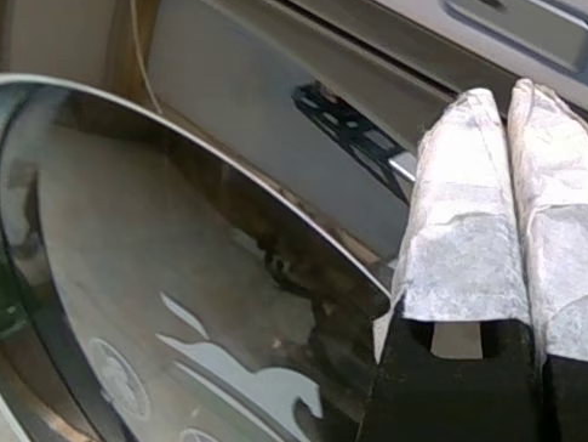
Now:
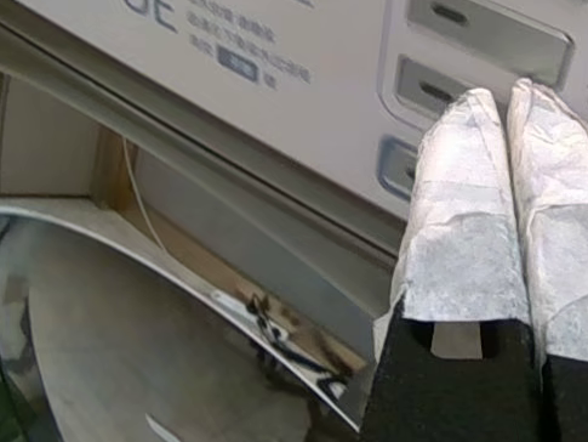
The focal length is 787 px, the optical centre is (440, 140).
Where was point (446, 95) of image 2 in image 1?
out of view
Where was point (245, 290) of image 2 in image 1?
[277, 153]
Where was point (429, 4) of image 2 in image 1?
out of view
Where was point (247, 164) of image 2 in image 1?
out of view
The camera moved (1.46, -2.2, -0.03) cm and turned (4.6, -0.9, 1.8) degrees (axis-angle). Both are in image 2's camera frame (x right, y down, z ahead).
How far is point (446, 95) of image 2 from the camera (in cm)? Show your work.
In image 1: out of view, so can't triangulate
Estimated depth ≈ 13.7 cm
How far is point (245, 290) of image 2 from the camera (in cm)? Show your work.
In image 1: (277, 153)
Lens distortion: small
With the camera's turn undone = (277, 153) rotated by (-4.6, 0.9, -1.8) degrees = (291, 221)
Shift in y = 221 - 290 = -69 px
Pixels from centre = 221 - 140 = 81 px
Depth = (focal length * move down - pixels from centre * move ahead) / shift = (787 * (-2.2) - 81 * (-0.03)) / (-69) = (-1731.4 - (-2.43)) / (-69) = -1728.97 / (-69) = 25.1 cm
